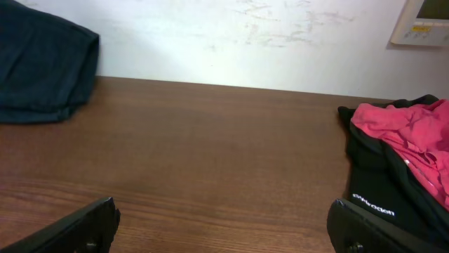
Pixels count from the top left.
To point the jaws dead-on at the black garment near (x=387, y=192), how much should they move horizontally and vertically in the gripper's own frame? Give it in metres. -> 0.23 right, 0.15 down
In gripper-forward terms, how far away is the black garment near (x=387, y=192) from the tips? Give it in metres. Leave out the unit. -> 0.18
